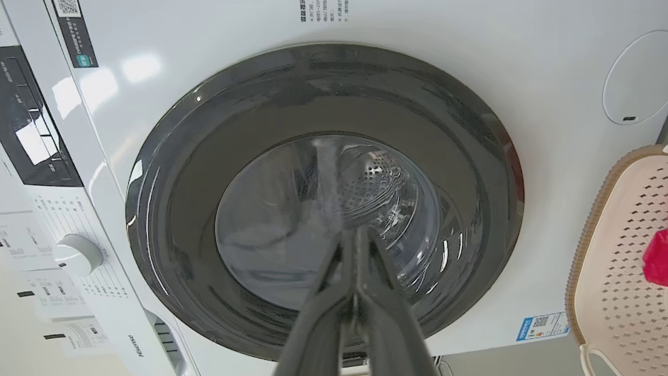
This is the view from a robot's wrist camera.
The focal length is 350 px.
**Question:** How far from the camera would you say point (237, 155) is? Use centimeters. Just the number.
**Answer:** 37.2

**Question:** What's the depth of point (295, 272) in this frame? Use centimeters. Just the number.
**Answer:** 52.8

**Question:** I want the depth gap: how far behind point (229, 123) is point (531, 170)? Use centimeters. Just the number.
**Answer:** 7.6

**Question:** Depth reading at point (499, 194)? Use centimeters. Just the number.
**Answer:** 40.6

